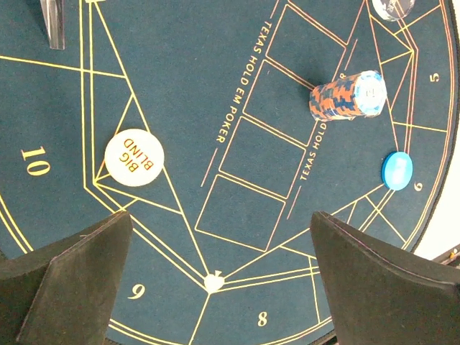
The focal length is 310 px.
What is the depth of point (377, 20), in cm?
36.4
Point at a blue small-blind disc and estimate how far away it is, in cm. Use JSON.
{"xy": [397, 161], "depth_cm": 39.6}
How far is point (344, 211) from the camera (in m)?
0.379
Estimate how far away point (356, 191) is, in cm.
38.2
